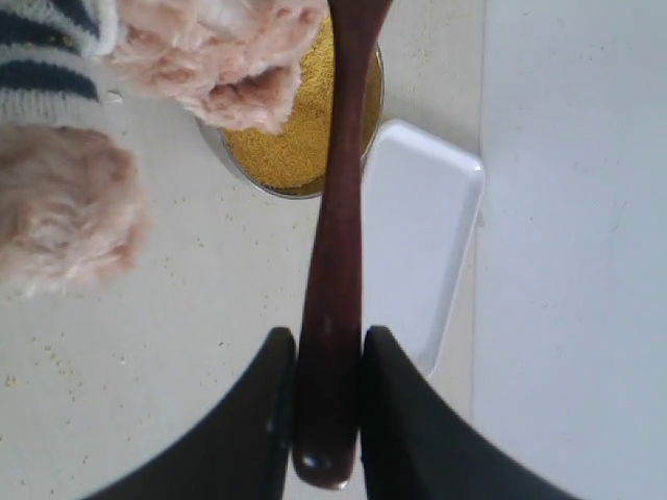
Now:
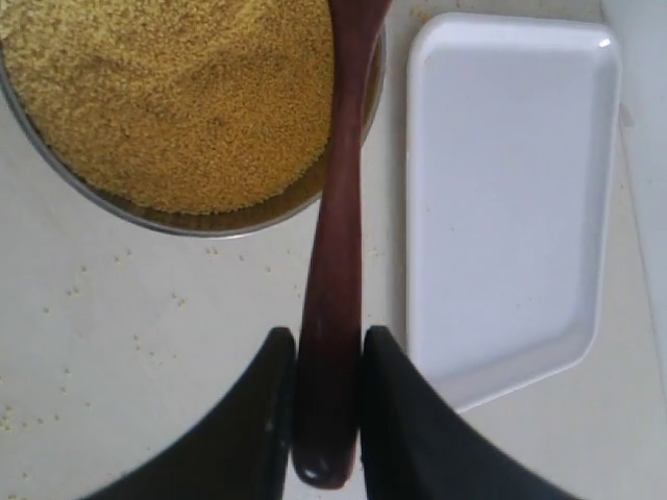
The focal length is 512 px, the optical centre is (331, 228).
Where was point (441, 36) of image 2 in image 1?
[392, 132]
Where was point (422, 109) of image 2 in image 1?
[371, 172]
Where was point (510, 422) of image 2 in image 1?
hidden
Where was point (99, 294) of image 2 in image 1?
[159, 220]
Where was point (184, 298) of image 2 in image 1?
[205, 242]
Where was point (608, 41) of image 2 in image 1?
[479, 168]
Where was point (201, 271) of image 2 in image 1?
[220, 228]
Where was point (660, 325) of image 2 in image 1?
[477, 377]
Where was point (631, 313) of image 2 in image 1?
[460, 360]
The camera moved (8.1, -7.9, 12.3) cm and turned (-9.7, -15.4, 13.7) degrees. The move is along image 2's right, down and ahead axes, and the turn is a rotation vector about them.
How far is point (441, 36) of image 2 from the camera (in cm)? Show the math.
Same point in image 1: (392, 132)
Lens distortion: small
Corrected for the turn = (392, 132) rotated by (9.7, 15.4, -13.7) degrees = (506, -2)
Shift in x = 506 - 441 = 65 px
Pixels from centre = 506 - 331 = 175 px
Depth = (focal length * move right - pixels from centre * move ahead) / shift = (512 * 8.1 - 175 * 12.3) / 65 = (4147.2 - 2152.5) / 65 = 1994.7 / 65 = 30.7 cm
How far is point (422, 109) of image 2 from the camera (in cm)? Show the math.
Same point in image 1: (371, 172)
Lens distortion: small
Corrected for the turn = (371, 172) rotated by (9.7, 15.4, -13.7) degrees = (492, 50)
Shift in x = 492 - 422 = 70 px
Pixels from centre = 492 - 331 = 161 px
Depth = (focal length * move right - pixels from centre * move ahead) / shift = (512 * 8.1 - 161 * 12.3) / 70 = (4147.2 - 1980.3) / 70 = 2166.9 / 70 = 31.0 cm
